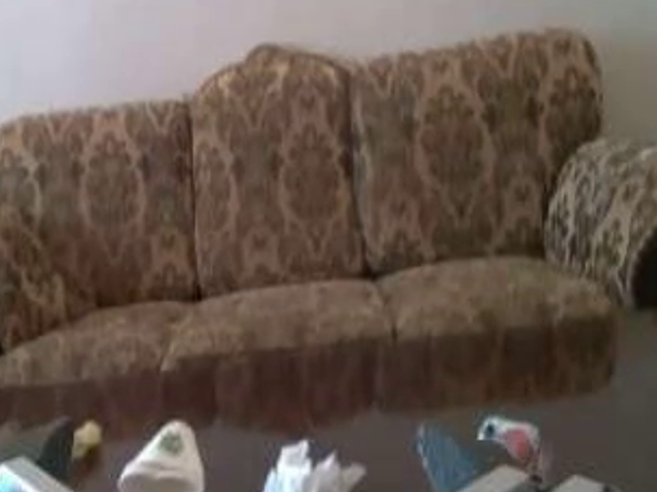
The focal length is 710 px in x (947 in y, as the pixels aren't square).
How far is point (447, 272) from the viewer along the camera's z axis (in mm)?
2058

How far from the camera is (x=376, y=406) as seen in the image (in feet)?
3.430

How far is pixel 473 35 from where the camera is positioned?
8.444 ft

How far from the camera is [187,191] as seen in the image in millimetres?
2293

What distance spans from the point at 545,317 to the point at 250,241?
0.929 meters

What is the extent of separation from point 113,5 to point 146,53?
0.602 ft

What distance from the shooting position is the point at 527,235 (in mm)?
2247

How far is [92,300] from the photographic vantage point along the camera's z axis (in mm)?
2218

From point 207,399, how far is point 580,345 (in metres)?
0.602

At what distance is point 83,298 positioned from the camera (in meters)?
2.191

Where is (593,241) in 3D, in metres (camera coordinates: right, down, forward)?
(0.649, -0.011, 1.908)

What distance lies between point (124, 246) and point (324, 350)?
1.133 m

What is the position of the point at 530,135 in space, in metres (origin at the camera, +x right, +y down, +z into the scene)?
(0.596, -0.255, 2.265)

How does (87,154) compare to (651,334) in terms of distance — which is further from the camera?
(87,154)

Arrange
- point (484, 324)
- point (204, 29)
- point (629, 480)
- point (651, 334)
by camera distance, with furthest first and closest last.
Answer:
1. point (204, 29)
2. point (484, 324)
3. point (651, 334)
4. point (629, 480)

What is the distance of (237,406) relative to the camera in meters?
1.090

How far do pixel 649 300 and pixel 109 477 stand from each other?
1.276m

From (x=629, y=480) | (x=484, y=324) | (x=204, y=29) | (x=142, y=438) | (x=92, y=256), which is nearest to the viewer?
(x=629, y=480)

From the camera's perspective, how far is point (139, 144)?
7.486 ft

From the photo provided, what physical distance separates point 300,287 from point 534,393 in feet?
3.799

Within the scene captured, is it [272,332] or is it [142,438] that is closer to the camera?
[142,438]

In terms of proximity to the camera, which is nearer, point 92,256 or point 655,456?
point 655,456

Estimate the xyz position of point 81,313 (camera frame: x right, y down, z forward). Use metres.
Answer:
(-0.771, 0.159, 2.115)
